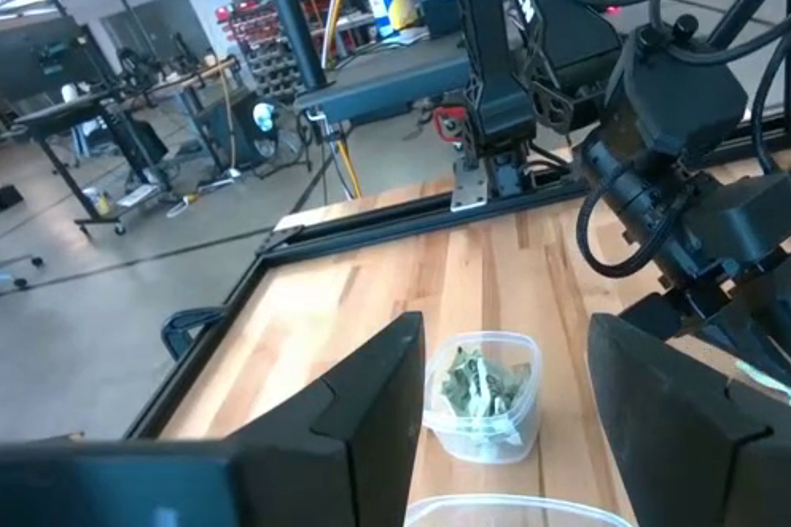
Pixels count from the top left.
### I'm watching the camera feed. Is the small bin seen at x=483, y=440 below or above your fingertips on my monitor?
below

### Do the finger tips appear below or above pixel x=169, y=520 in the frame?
above

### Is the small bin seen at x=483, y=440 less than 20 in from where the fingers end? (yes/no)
yes

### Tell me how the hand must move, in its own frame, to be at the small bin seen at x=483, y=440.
right by 0.1 in, down by 6.9 in and forward by 6.8 in

